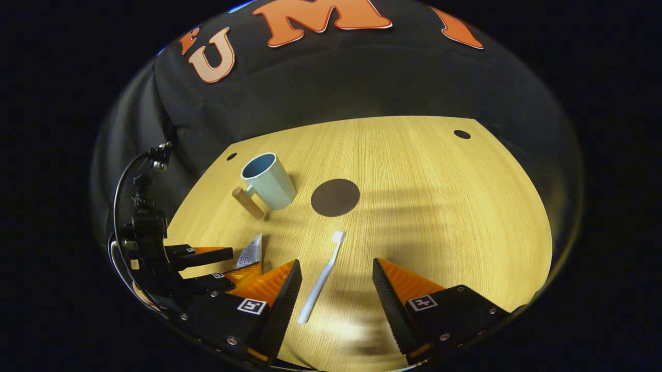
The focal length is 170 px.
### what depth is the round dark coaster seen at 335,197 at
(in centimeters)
Close to 31.0 cm.

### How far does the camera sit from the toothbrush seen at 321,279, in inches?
8.1 in from the camera.

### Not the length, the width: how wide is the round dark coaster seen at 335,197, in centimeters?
About 9.5 cm, judging by the image.

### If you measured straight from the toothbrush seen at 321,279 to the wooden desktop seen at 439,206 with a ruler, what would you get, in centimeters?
Straight line: 23.2 cm.

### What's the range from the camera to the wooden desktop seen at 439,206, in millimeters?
Close to 241 mm.

